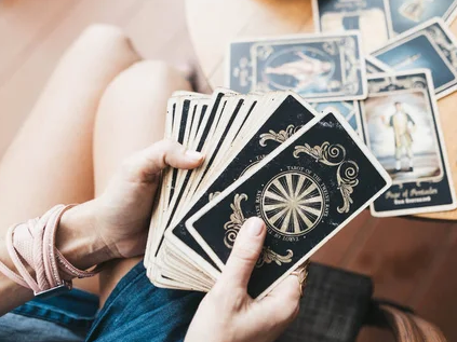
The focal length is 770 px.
The stack of tarot cards appears at a camera distance of 18.4 inches.
In this image, the depth of the point at (234, 305) is roughly 17.7 inches.
The point at (185, 156) appears at a camera distance of 18.4 inches.
The depth of the point at (322, 174) is 18.6 inches.
Relative to the camera, the point at (332, 188) sits at a depth of 18.6 inches.
